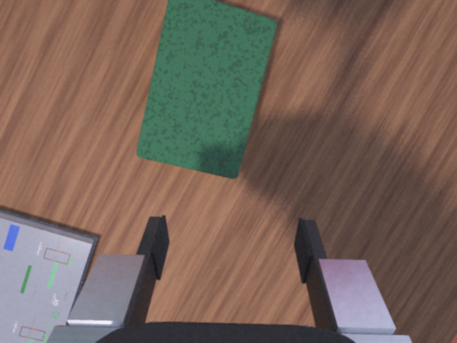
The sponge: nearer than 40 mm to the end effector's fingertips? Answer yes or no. no
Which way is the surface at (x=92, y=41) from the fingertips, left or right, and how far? 97 mm to the left
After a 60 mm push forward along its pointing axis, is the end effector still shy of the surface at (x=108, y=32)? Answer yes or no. yes
